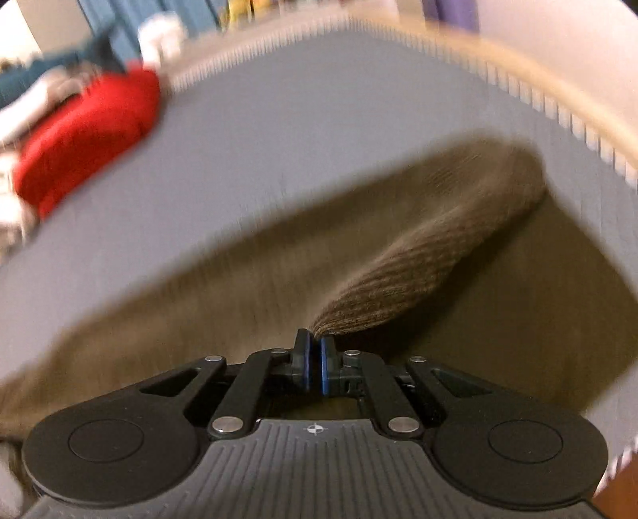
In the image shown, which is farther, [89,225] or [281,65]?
[281,65]

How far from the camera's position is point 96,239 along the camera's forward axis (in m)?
0.504

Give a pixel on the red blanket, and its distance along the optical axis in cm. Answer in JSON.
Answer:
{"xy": [80, 132], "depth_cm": 58.2}

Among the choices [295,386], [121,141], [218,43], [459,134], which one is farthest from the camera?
[218,43]

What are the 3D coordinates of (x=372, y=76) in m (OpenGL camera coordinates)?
(0.113, 0.419, -0.557)

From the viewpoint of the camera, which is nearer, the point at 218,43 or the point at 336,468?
the point at 336,468

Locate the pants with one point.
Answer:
[419, 260]

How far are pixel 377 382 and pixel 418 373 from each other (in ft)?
0.046

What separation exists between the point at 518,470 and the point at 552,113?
57.7cm

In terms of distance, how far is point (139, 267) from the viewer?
1.302 feet

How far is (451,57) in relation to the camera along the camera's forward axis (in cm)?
54.8

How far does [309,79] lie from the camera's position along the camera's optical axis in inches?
24.77

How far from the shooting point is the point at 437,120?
40.7cm

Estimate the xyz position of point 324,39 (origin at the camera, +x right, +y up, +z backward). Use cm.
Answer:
(1.4, 83.3, -86.7)

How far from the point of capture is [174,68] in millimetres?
965

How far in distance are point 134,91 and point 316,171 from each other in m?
0.771

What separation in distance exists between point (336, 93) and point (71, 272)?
0.674 metres

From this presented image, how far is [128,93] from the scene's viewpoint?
0.665m

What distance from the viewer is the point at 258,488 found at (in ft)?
0.139
